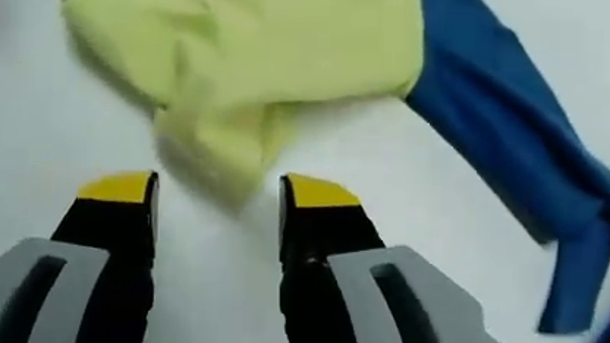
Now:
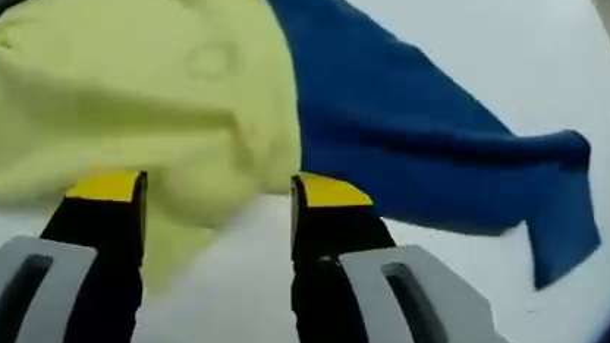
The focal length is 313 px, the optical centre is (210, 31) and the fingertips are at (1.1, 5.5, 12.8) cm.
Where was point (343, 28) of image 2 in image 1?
[464, 2]
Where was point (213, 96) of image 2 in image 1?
[356, 10]
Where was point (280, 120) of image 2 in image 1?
[409, 44]
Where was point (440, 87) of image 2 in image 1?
[529, 69]
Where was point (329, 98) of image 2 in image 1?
[448, 43]
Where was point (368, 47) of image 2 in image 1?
[483, 24]
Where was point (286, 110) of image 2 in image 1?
[415, 37]
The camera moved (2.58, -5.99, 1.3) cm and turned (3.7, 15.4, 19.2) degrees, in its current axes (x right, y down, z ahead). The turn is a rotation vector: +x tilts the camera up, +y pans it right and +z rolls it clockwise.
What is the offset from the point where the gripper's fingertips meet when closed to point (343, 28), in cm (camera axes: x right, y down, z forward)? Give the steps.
Match in image 1: (464, 2)
Lens distortion: too large to triangulate
Estimated depth ~ 21.4 cm
Right of the camera ~ 9.7 cm
Down from the camera ~ -0.3 cm
From the fingertips = (right, down, depth) - fingertips = (9.7, -0.3, 21.4) - (1.1, 5.5, 12.8) = (8.6, -5.8, 8.6) cm
Is that point where the fingertips would close? no
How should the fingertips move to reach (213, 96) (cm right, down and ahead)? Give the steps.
Match in image 1: (356, 10)
Lens distortion: small
Without the rotation = (356, 10) rotated by (-3.7, -15.4, -19.2) degrees = (254, 1)
Shift in y = 1 - 96 = -95 px
Pixels from centre = 1 - 31 = -30 px
Depth = (focal length * move down - pixels from centre * move ahead) / shift = (313 * (-5.99) - (-30) * 1.3) / (-95) = (-1874.87 - (-39)) / (-95) = -1835.87 / (-95) = 19.3 cm
Right of the camera = (x - centre x) * depth / focal length = (213 - 210) * 19.3 / 313 = 0.2 cm
Down from the camera = (y - centre y) * depth / focal length = (96 - 31) * 19.3 / 313 = 4.0 cm
From the fingertips = (right, down, depth) - fingertips = (0.2, 4.0, 19.3) - (1.1, 5.5, 12.8) = (-0.9, -1.5, 6.5) cm
Is that point where the fingertips would close? no
